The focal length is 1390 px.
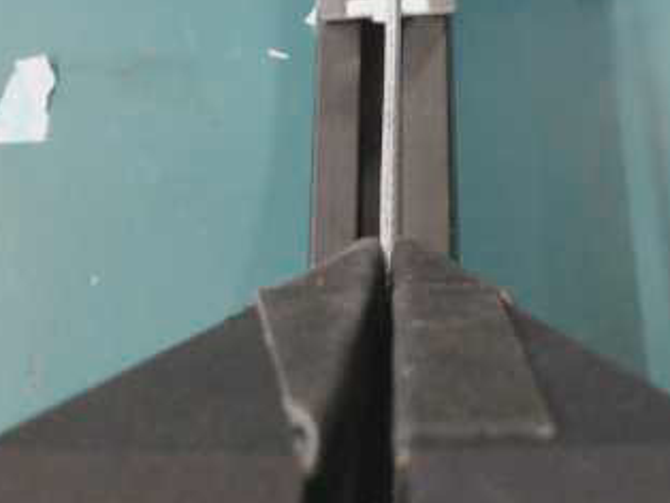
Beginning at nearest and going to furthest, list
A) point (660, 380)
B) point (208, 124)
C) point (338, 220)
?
1. point (338, 220)
2. point (660, 380)
3. point (208, 124)

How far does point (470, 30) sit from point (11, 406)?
0.102 meters

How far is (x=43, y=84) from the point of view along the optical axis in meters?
0.255

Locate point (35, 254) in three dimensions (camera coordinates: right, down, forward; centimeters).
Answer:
(-5.1, 0.1, 23.8)

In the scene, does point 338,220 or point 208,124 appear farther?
point 208,124

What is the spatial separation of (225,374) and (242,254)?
0.434ft

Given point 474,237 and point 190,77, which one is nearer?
point 474,237

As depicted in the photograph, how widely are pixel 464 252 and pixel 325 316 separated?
0.363ft

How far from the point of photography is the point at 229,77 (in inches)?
9.85

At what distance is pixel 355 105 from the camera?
0.653 feet

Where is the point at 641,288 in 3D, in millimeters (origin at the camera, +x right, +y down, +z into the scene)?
(49, 6, 220)

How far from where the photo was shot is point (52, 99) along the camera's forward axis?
0.253 metres

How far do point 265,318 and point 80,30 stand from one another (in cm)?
15.4

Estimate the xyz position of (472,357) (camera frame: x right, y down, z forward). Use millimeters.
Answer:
(11, 8, 106)

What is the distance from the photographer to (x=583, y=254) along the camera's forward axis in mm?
225

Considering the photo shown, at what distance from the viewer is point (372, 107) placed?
0.201 m

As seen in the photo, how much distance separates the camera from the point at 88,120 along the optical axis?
9.83 inches

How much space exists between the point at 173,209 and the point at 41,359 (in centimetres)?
3.3

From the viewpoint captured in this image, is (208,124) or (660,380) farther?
(208,124)

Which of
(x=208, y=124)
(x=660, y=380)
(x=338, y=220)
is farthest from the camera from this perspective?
(x=208, y=124)

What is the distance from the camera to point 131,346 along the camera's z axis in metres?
0.227

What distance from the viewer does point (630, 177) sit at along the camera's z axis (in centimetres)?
23.0

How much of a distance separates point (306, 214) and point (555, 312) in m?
0.046
